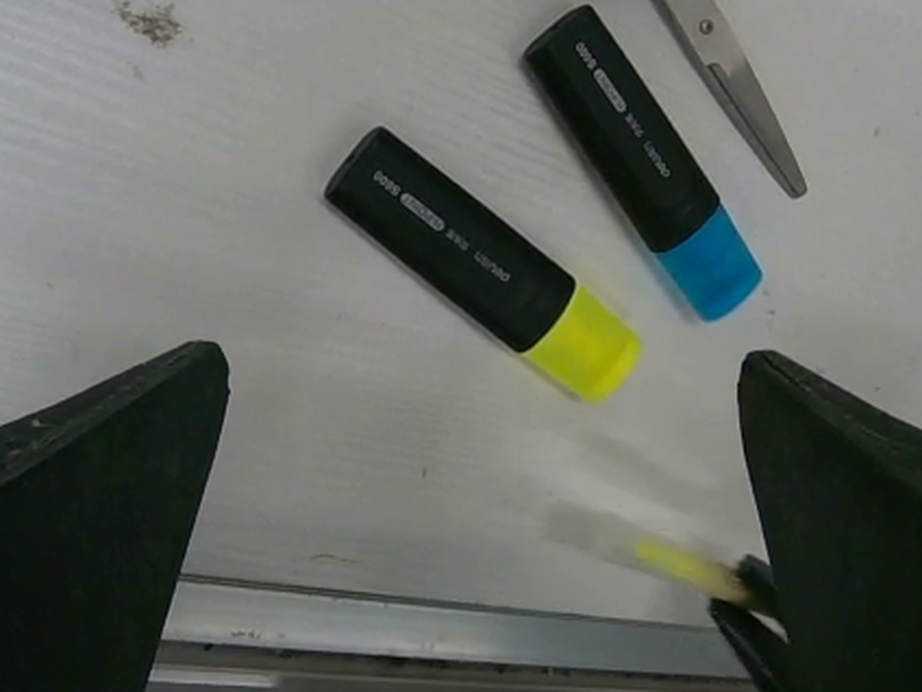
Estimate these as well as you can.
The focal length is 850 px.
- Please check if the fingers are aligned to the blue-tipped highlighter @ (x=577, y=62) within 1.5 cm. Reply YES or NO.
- NO.
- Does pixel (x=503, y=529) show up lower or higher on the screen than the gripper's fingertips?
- Lower.
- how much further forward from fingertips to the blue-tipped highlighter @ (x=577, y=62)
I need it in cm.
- Approx. 10.8 cm.
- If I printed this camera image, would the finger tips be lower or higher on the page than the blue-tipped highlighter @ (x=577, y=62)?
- Lower.
